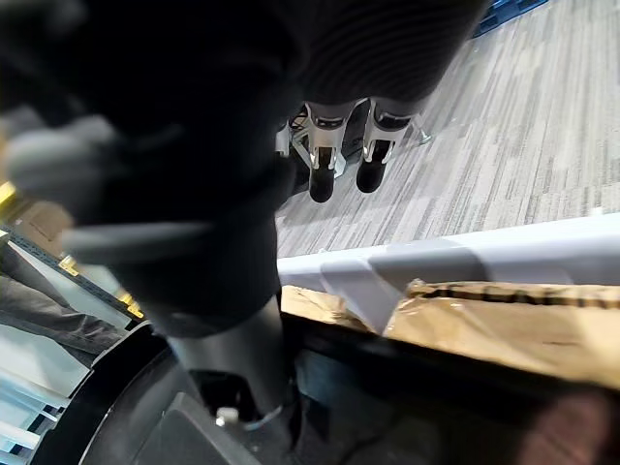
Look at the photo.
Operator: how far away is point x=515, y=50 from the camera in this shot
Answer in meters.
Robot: Around 1.199 meters.
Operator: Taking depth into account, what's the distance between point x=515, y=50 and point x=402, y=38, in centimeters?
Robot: Around 160.7 centimeters.
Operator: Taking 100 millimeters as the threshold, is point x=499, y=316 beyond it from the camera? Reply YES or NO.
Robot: NO.
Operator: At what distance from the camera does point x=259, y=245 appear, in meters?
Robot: Around 0.064 meters.
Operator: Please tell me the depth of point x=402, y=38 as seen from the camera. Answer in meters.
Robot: Around 0.064 meters.
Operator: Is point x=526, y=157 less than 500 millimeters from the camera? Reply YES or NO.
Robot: NO.
